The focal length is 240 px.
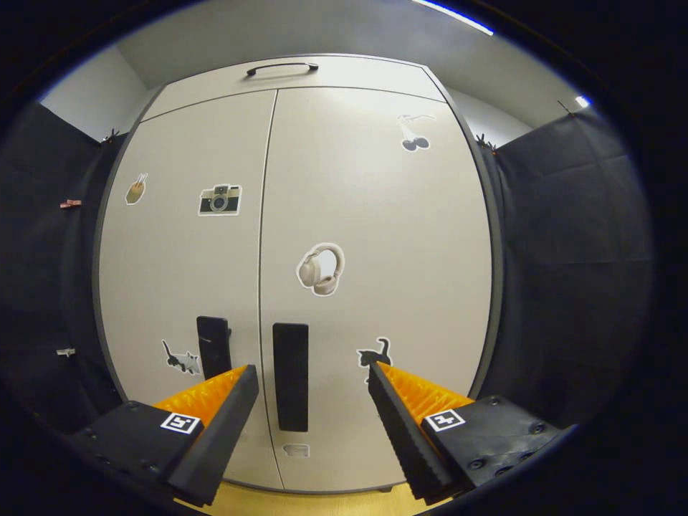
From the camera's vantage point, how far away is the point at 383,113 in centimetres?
23.1

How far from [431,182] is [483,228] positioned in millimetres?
84

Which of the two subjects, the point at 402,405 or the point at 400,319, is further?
the point at 400,319

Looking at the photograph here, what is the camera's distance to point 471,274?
8.84 inches

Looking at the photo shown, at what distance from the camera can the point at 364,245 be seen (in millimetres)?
216

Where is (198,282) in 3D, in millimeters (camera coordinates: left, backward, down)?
(146, -196, 28)

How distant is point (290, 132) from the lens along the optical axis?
218 mm

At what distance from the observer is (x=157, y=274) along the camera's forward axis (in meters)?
0.190

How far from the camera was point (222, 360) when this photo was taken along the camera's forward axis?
16.4 centimetres

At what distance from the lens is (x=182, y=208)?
199 mm

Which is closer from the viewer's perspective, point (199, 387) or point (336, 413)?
point (199, 387)

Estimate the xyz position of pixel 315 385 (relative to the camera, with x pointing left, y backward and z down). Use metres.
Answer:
(0.024, -0.199, 0.148)

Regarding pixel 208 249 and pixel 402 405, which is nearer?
pixel 402 405

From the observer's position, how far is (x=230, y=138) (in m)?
0.211

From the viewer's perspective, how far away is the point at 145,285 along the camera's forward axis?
187mm

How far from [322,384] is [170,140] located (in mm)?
390

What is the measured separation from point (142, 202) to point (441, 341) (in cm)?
39.7

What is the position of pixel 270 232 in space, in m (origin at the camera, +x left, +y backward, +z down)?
(0.069, -0.208, -0.028)

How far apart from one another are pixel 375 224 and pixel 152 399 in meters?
0.396

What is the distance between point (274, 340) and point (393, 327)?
0.112 metres

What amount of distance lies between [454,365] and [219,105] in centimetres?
47.8
